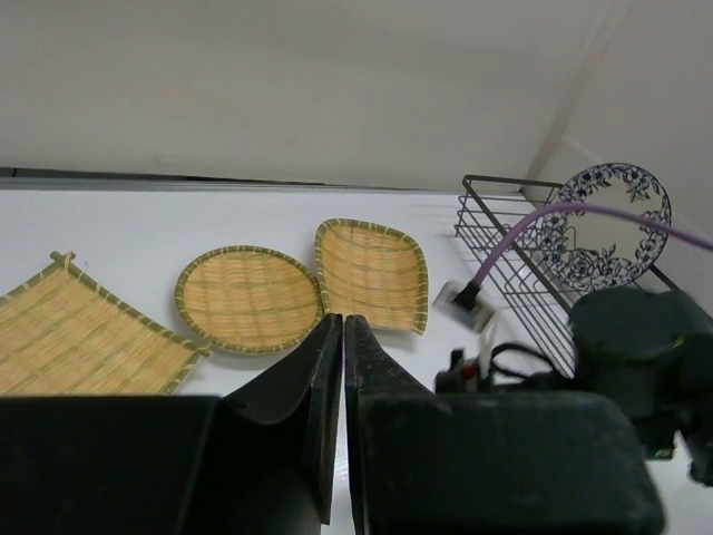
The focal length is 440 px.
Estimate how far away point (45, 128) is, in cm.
58.5
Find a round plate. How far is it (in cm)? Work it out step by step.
Pixel: (248, 298)
Endpoints: (175, 299), (320, 299)
Apparent span = 320 - 175 = 145 px
Real span ≈ 17.1 cm
Distance = focal length × real span / apparent span = 440 × 17.1 / 145 = 51.9 cm
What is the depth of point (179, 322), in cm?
48.9
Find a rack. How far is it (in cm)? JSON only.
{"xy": [540, 301], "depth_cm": 72.0}
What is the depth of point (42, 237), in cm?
52.5
